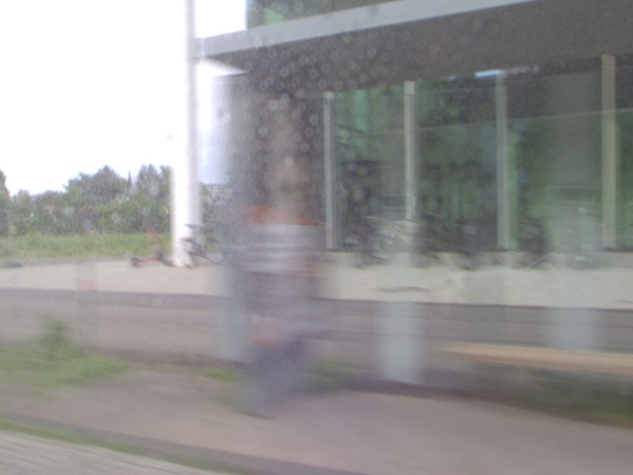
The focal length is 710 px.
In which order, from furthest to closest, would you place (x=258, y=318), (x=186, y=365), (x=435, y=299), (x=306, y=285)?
(x=435, y=299), (x=186, y=365), (x=306, y=285), (x=258, y=318)

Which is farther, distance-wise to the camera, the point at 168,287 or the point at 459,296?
the point at 168,287

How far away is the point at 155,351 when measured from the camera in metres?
7.33

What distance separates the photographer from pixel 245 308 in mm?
4732

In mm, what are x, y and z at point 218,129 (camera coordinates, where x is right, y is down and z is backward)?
(-662, -698, -4735)

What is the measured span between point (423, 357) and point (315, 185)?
2144mm

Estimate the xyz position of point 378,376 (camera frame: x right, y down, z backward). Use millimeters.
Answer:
(506, 1130, -6115)

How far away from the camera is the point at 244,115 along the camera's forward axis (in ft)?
15.6

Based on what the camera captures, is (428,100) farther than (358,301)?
No

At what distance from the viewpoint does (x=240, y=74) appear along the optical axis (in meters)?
4.69

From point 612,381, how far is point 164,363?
3.82 m

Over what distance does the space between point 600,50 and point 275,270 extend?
2.57 metres

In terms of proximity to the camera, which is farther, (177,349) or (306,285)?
(177,349)

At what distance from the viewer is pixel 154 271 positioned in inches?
663

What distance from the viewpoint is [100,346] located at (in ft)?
25.0

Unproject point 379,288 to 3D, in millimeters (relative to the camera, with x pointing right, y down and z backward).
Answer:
(1056, 853, -12497)

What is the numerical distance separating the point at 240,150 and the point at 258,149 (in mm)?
221

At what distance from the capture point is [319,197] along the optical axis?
586 cm

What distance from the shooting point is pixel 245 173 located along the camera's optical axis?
4.75m

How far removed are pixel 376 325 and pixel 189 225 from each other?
9.95m

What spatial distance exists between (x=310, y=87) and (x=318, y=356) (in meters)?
2.54

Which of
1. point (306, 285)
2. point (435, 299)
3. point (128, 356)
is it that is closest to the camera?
point (306, 285)

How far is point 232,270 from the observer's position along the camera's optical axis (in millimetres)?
4732
